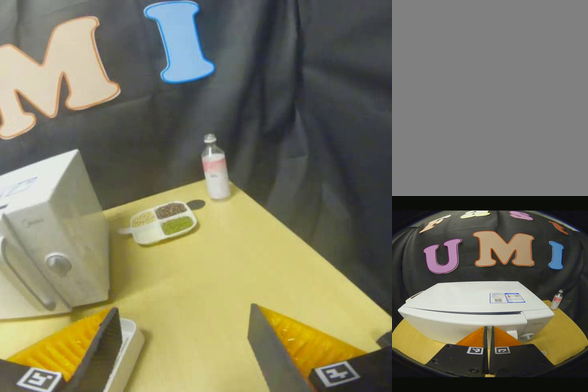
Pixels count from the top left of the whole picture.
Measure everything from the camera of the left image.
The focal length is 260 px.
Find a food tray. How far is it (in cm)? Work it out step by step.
Pixel: (164, 222)
Edges: (129, 232), (193, 214)
Apparent span = sqrt((193 - 129)^2 + (232 - 214)^2) = 66 px
True span: about 16.8 cm
Distance from the camera = focal length * true span / apparent span = 260 * 16.8 / 66 = 66.2 cm
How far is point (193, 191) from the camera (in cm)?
78.2
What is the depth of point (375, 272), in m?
0.730
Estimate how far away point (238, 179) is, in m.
0.865
